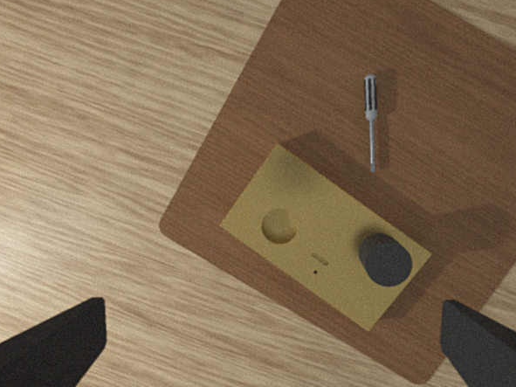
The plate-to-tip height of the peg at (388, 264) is 1.2in.
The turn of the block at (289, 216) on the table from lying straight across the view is 35 deg.
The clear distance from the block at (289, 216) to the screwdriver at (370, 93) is 1.4in.
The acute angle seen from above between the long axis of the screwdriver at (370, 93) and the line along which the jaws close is 86 deg.
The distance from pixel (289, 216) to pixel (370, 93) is 6.4in.
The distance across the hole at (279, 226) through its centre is 1.6in.
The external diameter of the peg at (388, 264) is 1.8in.
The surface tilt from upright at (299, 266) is 90 deg.
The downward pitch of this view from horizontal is 78 deg.
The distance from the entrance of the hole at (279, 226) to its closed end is 0.6in.
